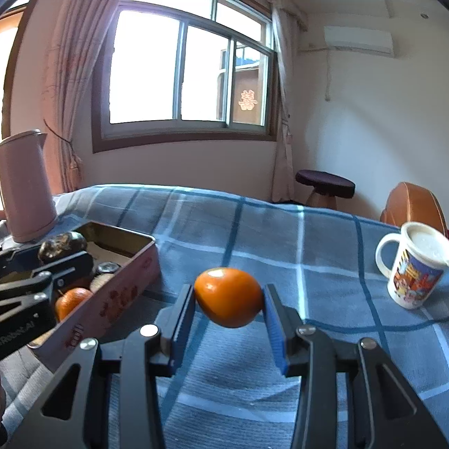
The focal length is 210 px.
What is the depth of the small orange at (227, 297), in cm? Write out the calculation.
Actual size ≈ 3.6 cm
Edge pixels: (196, 297), (262, 297)
Size in the image = 262 - 196 = 66 px
Depth = focal length * actual size / size in the image = 210 * 3.6 / 66 = 11.5 cm
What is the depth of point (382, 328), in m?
0.18
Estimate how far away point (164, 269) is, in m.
0.27
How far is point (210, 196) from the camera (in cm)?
36.8
